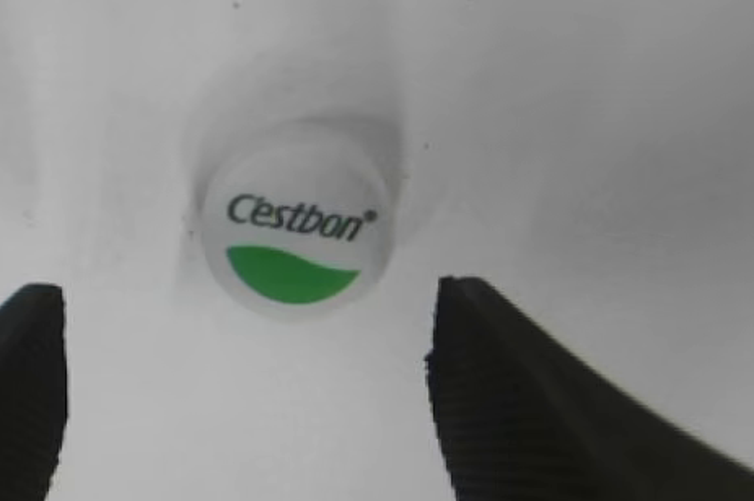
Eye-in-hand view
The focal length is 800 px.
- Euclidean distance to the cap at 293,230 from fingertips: 2 centimetres.
